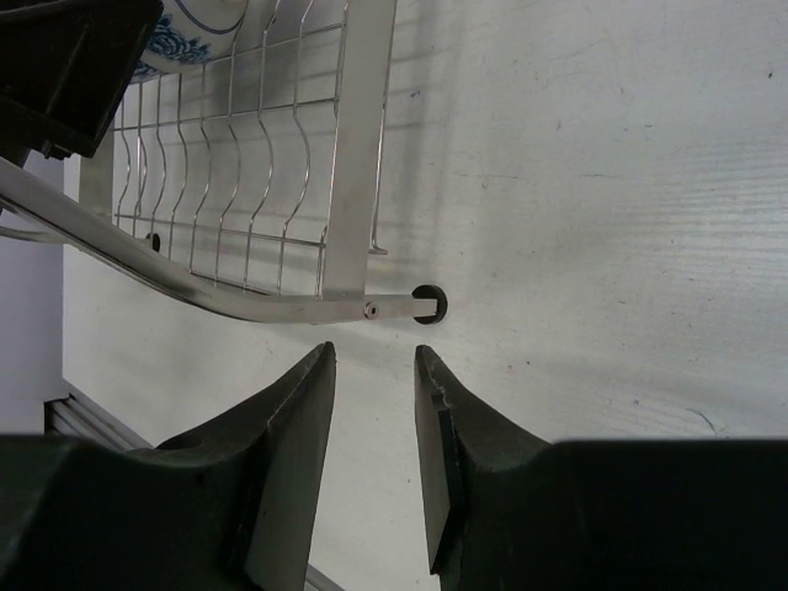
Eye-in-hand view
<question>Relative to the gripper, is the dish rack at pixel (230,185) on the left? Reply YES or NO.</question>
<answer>YES.</answer>
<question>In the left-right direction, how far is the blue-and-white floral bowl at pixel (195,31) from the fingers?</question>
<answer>Left by 12.6 cm.</answer>
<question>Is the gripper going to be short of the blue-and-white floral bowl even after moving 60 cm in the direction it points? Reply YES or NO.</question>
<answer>NO.</answer>
